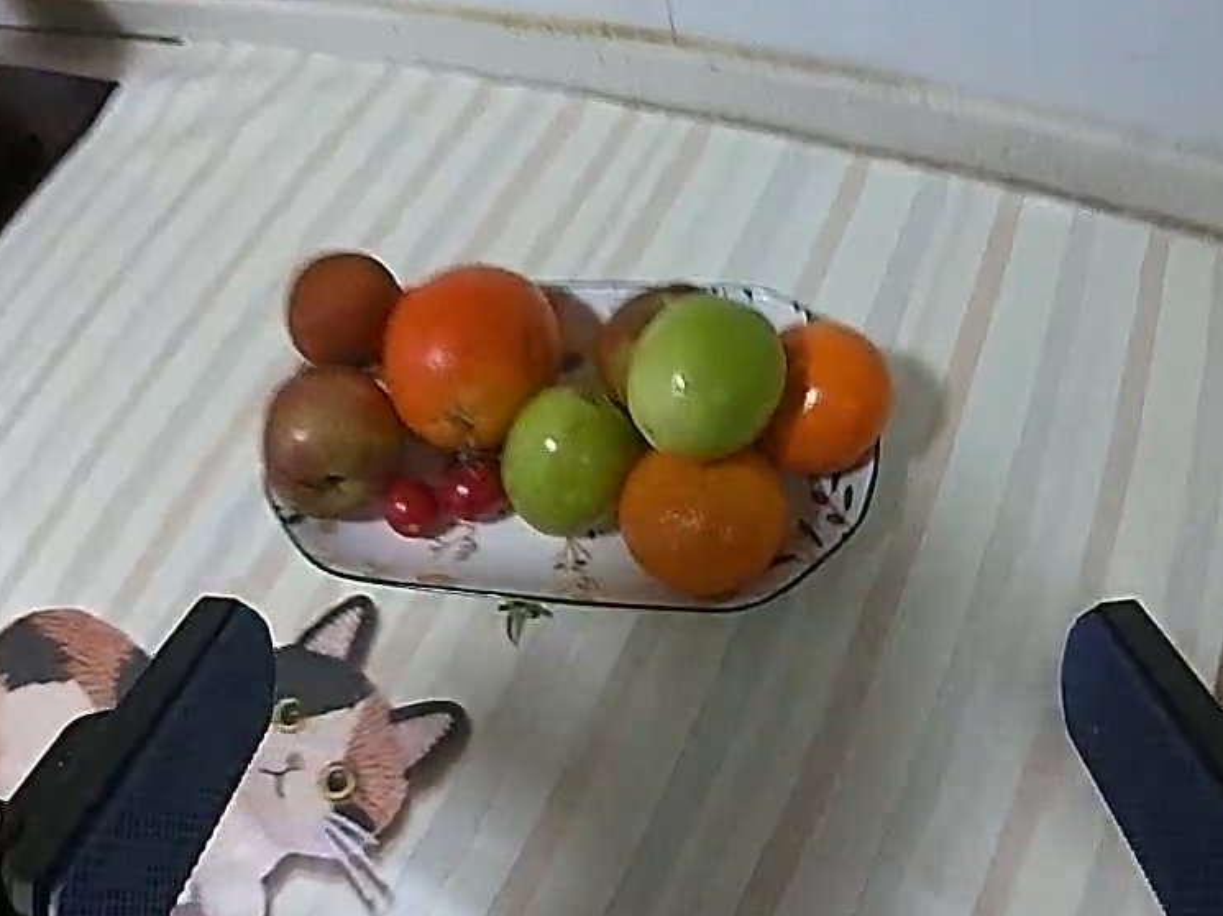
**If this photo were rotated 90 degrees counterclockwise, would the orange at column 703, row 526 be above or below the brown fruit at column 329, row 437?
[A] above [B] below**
[A]

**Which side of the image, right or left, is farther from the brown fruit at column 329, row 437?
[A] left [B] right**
[B]

